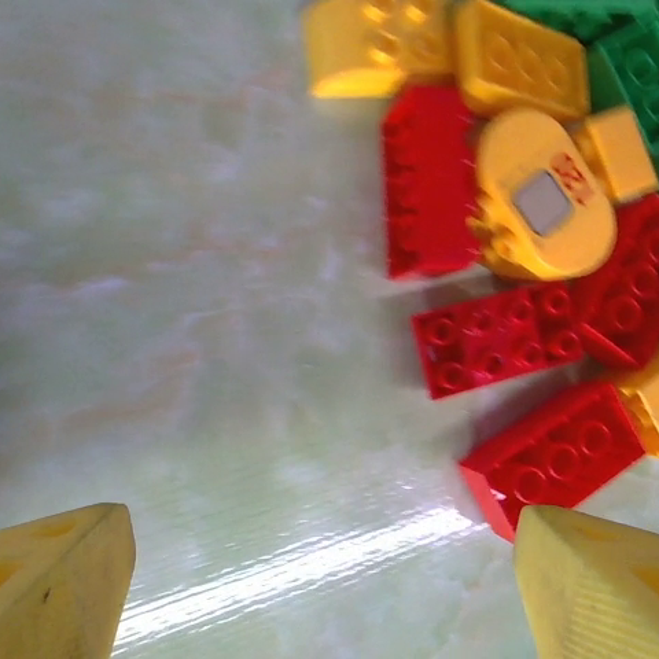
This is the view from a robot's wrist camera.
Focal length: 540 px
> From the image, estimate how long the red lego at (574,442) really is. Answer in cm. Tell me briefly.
The overall length of the red lego at (574,442) works out to 6.5 cm.
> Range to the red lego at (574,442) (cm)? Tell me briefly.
The red lego at (574,442) sits 20.2 cm from the camera.
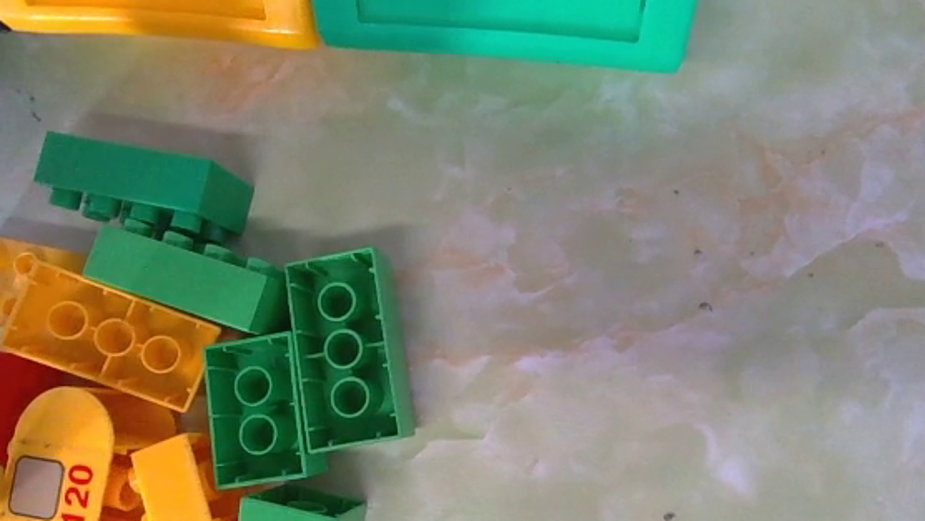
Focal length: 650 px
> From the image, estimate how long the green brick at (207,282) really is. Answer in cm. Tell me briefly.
The overall length of the green brick at (207,282) works out to 6.8 cm.
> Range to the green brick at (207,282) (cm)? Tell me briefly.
The green brick at (207,282) sits 21.0 cm from the camera.
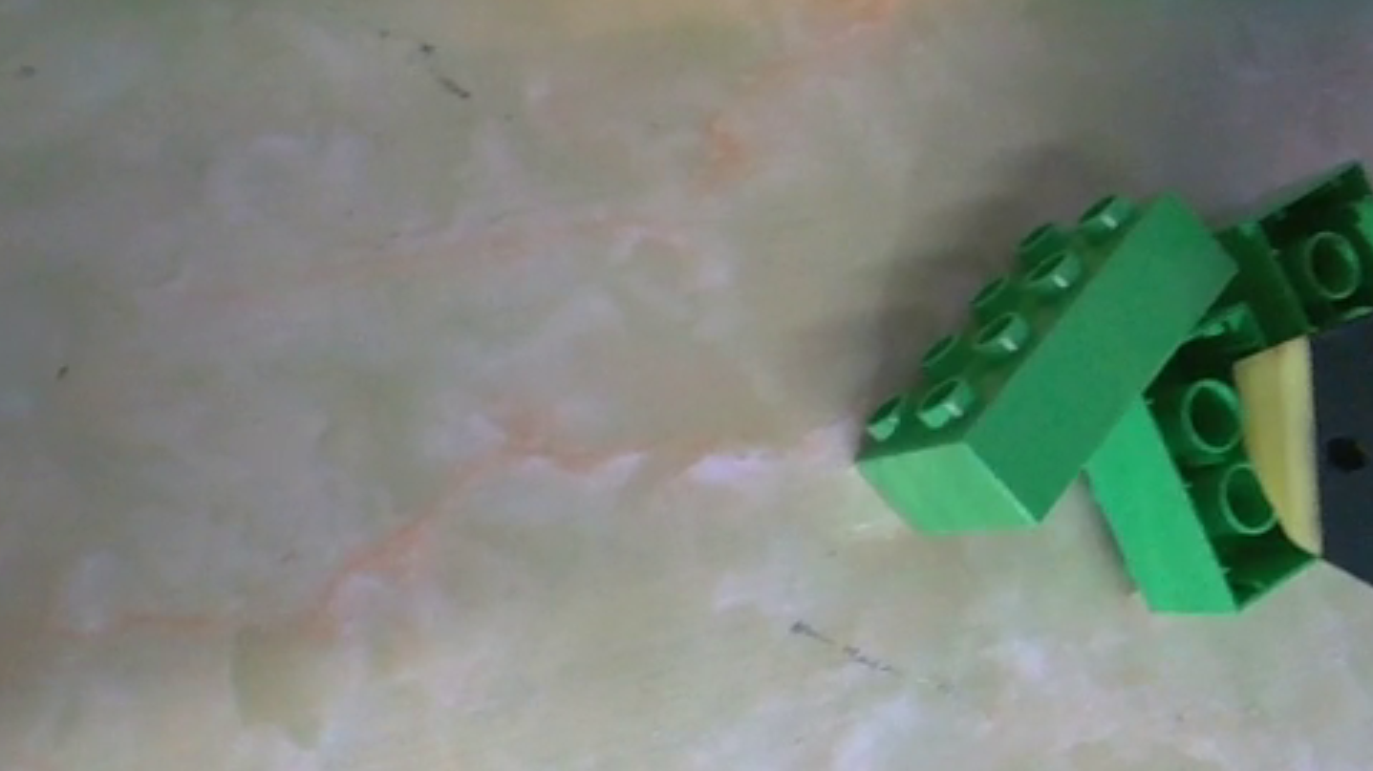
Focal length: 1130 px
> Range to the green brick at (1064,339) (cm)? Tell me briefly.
The green brick at (1064,339) sits 18.2 cm from the camera.
